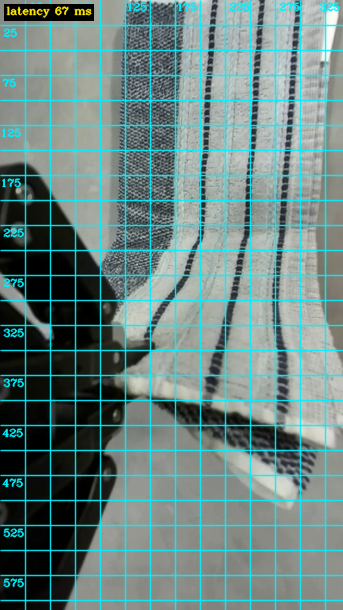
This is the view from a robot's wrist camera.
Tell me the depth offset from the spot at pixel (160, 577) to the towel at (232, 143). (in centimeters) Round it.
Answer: -7 centimeters
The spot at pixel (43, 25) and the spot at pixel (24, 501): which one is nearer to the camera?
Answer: the spot at pixel (24, 501)
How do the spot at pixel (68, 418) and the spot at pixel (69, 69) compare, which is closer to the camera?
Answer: the spot at pixel (68, 418)
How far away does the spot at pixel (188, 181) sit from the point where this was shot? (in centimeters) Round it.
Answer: 30 centimeters
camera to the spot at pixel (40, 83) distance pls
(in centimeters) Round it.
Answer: 36 centimeters
